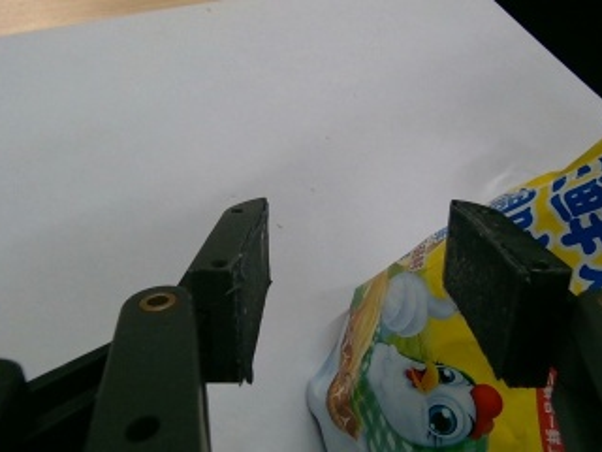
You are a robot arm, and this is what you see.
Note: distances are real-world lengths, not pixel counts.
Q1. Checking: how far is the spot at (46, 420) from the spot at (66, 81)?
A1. Roughly 24.4 cm

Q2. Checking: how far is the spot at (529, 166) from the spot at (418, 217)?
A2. Roughly 16.2 cm

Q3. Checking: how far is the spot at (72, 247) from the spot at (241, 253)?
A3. Roughly 15.5 cm

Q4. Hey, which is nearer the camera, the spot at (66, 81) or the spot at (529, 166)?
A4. The spot at (66, 81)

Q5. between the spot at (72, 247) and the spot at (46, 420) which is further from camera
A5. The spot at (72, 247)

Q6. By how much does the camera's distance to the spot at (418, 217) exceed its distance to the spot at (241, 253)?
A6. Roughly 21.0 cm

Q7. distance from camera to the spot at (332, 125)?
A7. Roughly 31.1 cm

